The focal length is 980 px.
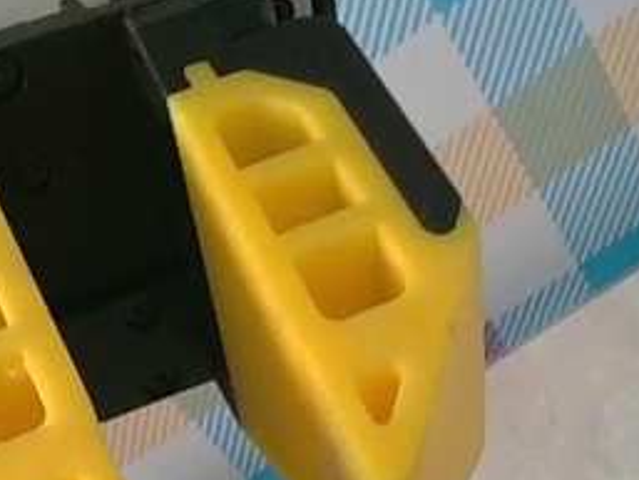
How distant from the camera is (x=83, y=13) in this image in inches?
5.62

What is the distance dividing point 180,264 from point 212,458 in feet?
2.43

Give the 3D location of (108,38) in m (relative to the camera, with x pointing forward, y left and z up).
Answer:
(0.142, 0.031, 0.029)

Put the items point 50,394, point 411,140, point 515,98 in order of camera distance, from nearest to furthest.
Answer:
point 50,394 → point 411,140 → point 515,98

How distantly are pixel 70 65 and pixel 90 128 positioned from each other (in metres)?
0.01

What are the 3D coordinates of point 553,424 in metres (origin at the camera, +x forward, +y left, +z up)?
(0.740, -0.170, -0.137)

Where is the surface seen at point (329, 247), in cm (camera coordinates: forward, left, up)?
(11.5, -0.1, -0.1)

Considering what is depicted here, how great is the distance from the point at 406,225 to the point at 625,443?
62.5cm

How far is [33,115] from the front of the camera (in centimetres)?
14.2

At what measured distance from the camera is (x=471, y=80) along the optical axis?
0.79 meters

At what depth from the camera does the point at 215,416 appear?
0.86 meters

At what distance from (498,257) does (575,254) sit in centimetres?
7.0

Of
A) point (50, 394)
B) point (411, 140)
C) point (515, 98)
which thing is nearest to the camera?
point (50, 394)

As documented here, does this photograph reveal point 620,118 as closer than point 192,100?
No

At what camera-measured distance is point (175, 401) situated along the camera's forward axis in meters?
0.84

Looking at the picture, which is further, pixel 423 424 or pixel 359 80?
pixel 359 80

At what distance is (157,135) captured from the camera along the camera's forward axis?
0.14 metres

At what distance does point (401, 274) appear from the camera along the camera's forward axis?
114mm

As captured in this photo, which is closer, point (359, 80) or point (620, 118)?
point (359, 80)

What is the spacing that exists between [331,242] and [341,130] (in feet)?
0.06

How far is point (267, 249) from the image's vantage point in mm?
114

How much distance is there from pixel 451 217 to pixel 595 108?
74.0cm

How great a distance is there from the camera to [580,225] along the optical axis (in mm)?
868
